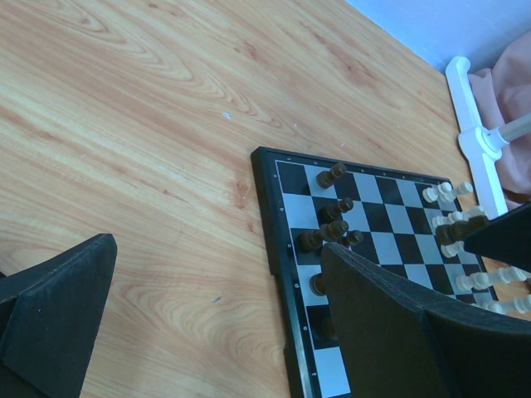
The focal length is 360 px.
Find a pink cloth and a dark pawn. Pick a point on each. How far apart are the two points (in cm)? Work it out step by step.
Pink cloth: pixel (513, 87), depth ≈ 54.4 cm
Dark pawn: pixel (325, 178), depth ≈ 32.6 cm
Offset in the image plane ≈ 39.0 cm
Depth offset = 54.4 - 32.6 = 21.8 cm
Distance = √(offset in the image plane² + depth offset²) = √(39.0² + 21.8²) = 44.7 cm
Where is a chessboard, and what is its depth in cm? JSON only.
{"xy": [392, 215], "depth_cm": 36.1}
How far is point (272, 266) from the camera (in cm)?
28.7
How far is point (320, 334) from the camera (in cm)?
26.6
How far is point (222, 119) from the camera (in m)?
0.334
